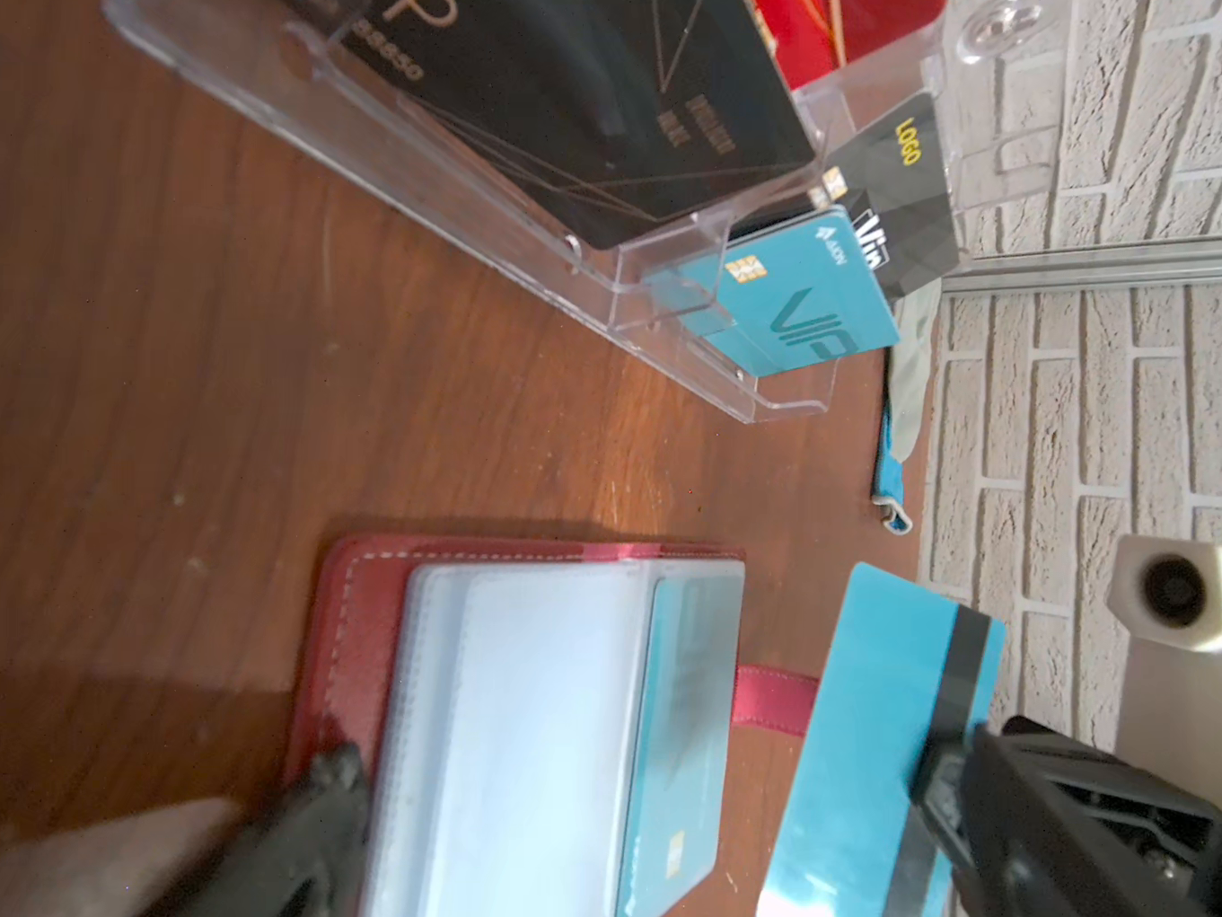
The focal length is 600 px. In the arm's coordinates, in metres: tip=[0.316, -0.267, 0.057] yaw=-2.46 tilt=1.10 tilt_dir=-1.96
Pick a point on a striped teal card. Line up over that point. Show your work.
Striped teal card: pixel (873, 748)
Going straight down, the gripper lands at: (483, 710)
Error right in the image ≈ 0.087 m
Error up in the image ≈ -0.034 m
Image right, in the arm's axes = (cos(yaw), sin(yaw)) = (cos(-2.46), sin(-2.46)) = (-0.777, -0.630)
Image up, in the arm's axes = (-sin(yaw), cos(yaw)) = (0.630, -0.777)
Move = error right × image right + error up × image up = 0.087 × (-0.777, -0.630) + (-0.034) × (0.630, -0.777) = (-0.089, -0.028) m
New position = tip + move = (0.316, -0.267) + (-0.089, -0.028) = (0.227, -0.295) m
Distance to move = √((-0.089)² + (-0.028)²) = 0.093 m
Lined up to begin with (within 0.02 m)? 0.093 ≥ 0.02, so no
